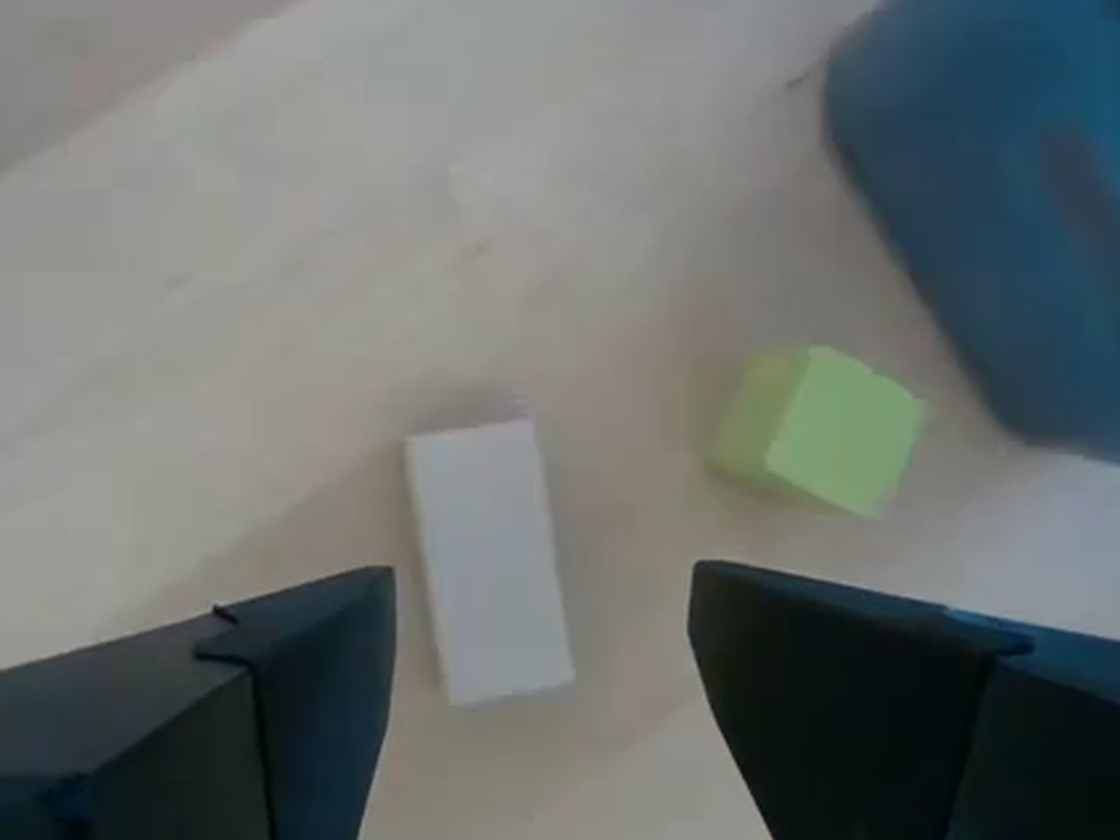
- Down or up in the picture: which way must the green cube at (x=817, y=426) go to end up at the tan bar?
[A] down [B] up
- A
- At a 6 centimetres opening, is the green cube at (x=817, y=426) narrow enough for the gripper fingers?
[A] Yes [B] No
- A
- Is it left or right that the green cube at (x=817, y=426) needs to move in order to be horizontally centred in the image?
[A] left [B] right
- A
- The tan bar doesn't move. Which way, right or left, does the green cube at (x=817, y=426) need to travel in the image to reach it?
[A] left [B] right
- A
